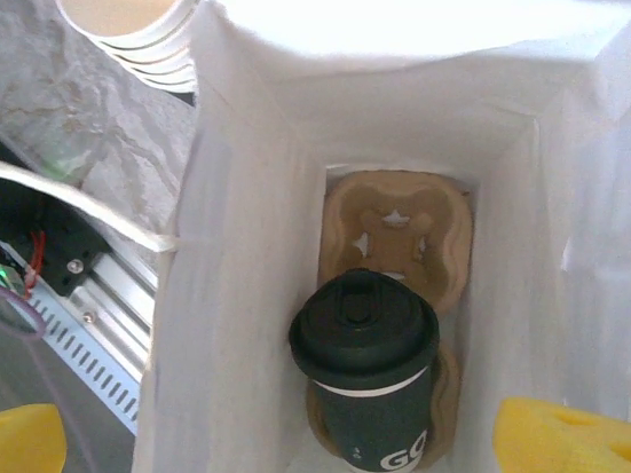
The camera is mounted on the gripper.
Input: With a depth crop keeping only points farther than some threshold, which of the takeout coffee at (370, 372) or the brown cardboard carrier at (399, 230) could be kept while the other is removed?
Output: The brown cardboard carrier
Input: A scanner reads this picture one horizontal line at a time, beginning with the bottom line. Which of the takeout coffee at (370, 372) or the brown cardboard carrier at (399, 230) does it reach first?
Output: The takeout coffee
